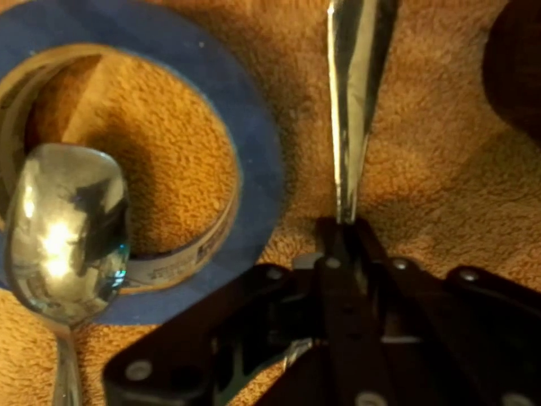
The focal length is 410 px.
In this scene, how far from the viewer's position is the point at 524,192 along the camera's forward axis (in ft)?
0.58

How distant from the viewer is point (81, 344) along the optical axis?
0.583ft

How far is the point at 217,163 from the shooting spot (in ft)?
0.51

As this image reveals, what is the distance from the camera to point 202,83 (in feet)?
0.40

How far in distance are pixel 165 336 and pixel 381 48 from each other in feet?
0.38

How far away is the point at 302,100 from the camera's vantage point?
152mm

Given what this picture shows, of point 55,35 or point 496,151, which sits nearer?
point 55,35

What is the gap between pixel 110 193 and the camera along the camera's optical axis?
0.14 meters

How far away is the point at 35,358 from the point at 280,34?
16.7 centimetres

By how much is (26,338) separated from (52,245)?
0.229 ft

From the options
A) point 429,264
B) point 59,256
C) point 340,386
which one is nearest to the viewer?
point 340,386

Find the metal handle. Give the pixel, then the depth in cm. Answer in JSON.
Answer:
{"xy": [353, 107], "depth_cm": 15.1}

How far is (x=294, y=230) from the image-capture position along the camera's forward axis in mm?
171

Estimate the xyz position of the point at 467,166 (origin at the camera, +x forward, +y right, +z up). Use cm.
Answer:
(16.9, 8.0, 1.5)

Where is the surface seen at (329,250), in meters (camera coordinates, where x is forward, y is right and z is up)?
(0.141, 0.020, -0.016)

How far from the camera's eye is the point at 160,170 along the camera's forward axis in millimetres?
155

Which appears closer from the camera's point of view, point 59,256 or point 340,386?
point 340,386
